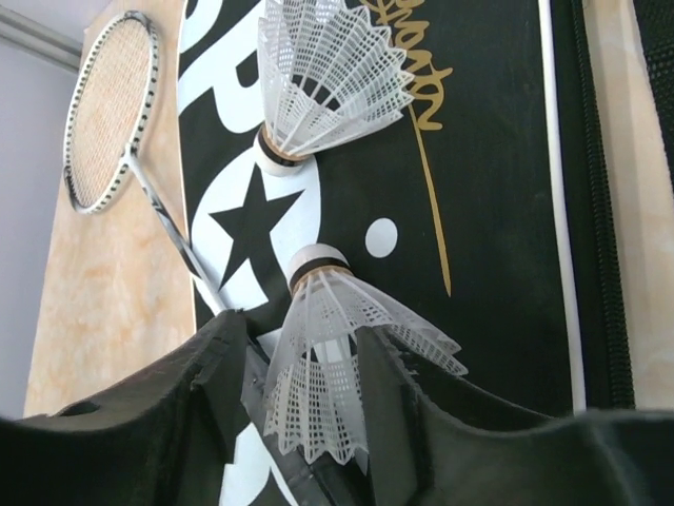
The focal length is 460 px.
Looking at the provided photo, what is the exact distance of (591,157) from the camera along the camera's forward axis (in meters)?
0.14

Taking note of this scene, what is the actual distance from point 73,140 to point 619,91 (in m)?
0.55

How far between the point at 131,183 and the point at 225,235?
17.9cm

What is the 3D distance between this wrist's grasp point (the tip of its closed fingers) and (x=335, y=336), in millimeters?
15

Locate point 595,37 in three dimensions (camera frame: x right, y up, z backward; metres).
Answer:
(0.083, 0.069, -0.151)

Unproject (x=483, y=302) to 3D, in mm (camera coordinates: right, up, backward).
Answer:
(48, -16, -152)

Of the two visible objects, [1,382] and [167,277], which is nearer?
[167,277]

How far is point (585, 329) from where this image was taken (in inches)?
5.13

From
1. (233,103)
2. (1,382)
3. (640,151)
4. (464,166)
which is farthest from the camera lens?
(1,382)

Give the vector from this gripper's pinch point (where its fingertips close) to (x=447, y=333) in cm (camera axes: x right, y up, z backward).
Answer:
(5.0, -0.6, -1.1)

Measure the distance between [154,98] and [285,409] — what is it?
323mm

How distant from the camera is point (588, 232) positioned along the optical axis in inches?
5.32

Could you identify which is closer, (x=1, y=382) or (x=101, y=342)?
(x=101, y=342)

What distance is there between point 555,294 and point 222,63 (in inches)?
9.32

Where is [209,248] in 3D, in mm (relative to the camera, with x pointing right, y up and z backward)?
(-75, 3, -262)

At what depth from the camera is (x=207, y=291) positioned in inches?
9.59

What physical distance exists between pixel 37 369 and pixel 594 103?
540 millimetres

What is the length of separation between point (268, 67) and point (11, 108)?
55.2cm

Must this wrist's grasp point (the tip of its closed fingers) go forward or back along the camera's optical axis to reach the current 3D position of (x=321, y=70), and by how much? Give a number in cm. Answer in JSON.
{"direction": "forward", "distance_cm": 2.5}

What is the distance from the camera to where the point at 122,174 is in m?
0.37

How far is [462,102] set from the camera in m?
0.17

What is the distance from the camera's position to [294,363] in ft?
0.51

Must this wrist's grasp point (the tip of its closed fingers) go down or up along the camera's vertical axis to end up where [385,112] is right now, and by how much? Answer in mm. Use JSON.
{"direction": "up", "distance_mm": 77}

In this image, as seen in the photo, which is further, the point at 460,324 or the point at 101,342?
the point at 101,342

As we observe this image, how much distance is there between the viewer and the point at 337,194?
0.20m

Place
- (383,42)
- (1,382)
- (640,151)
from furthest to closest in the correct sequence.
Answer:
(1,382), (383,42), (640,151)

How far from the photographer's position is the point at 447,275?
6.40 inches
